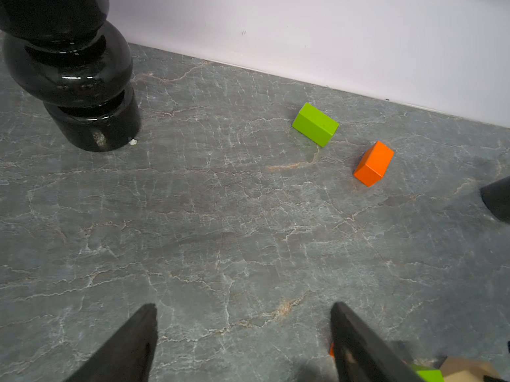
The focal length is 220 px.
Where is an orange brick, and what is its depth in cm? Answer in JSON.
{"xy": [369, 172], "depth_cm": 32.0}
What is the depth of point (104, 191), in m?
0.254
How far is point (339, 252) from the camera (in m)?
0.281
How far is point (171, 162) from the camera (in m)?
0.287
